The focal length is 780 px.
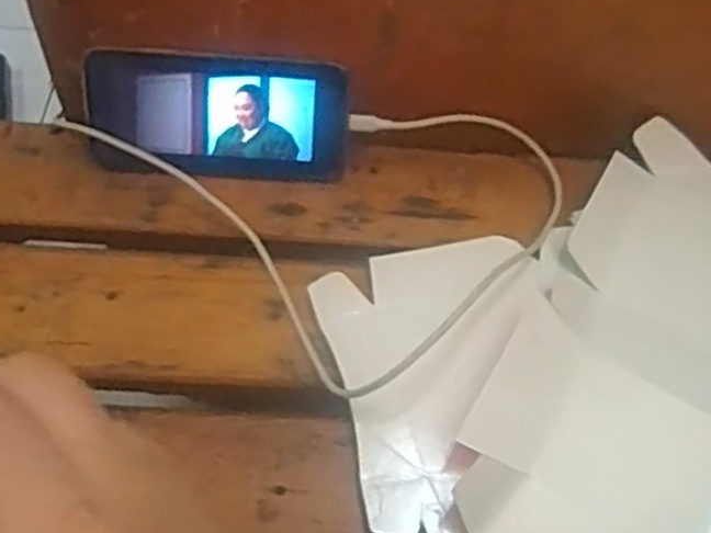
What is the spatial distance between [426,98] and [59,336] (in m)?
0.272

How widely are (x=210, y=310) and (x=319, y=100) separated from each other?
6.08 inches

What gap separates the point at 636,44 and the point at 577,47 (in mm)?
37

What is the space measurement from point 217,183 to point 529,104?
0.214 meters

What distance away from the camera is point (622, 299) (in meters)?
0.482

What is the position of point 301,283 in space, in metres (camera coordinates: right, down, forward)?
(-0.034, 0.011, 0.483)

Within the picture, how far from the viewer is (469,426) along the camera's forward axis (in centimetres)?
42.3

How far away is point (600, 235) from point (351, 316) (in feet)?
0.562

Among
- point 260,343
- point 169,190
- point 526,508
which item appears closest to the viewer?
point 526,508

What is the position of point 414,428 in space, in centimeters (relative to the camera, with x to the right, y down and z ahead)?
(3.2, 8.8, 42.5)

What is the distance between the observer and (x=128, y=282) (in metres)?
0.479

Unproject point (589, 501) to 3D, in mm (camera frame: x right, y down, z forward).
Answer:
(122, 122, 406)

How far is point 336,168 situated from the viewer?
21.13 inches

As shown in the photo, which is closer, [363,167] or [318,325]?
[318,325]

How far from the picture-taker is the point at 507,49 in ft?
1.598

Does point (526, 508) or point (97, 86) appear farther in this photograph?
point (97, 86)

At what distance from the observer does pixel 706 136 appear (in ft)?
1.790

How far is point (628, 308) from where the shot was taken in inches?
18.87

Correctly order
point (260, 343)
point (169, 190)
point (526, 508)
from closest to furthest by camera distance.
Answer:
1. point (526, 508)
2. point (260, 343)
3. point (169, 190)

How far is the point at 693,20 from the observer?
1.552ft

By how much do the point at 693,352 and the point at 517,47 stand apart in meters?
0.214

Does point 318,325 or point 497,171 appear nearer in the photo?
point 318,325

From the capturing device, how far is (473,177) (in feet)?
1.788
